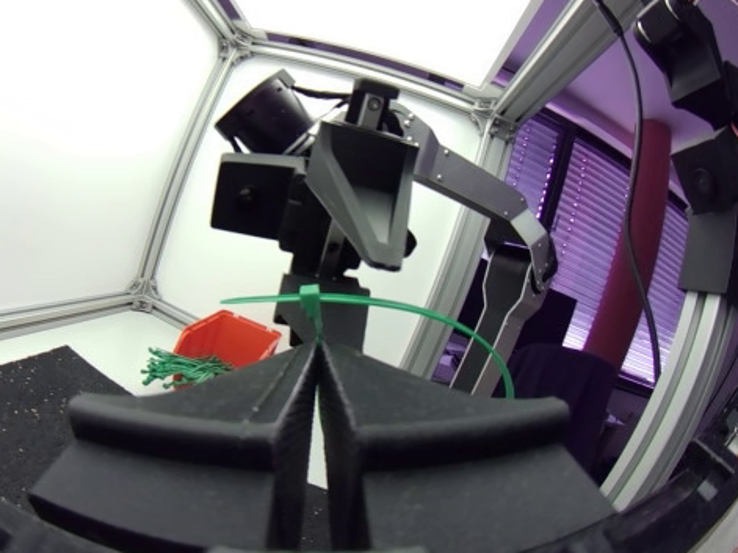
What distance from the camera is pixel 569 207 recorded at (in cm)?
243.2

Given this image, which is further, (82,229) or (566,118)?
(566,118)

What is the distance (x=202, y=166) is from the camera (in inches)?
31.83

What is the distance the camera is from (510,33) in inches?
18.87

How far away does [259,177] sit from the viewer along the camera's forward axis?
187mm

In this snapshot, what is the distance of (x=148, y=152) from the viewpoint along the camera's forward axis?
666mm

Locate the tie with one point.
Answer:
[370, 304]

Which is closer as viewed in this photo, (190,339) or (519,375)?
(190,339)

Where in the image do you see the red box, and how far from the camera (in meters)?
(229, 336), 0.706 meters

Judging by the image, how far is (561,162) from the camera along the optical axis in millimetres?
2347

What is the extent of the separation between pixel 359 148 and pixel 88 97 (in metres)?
0.611

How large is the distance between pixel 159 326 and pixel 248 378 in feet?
2.794

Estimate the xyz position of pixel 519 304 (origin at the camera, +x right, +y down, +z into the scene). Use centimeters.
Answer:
(17.6, 3.4, 38.8)

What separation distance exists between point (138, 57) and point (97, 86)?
0.118 m

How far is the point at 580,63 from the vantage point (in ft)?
1.410

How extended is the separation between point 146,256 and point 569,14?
1038mm

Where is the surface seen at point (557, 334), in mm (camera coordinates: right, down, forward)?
(1056, 332, 1774)

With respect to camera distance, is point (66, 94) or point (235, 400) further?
point (66, 94)

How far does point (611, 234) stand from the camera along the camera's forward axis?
2.429 meters
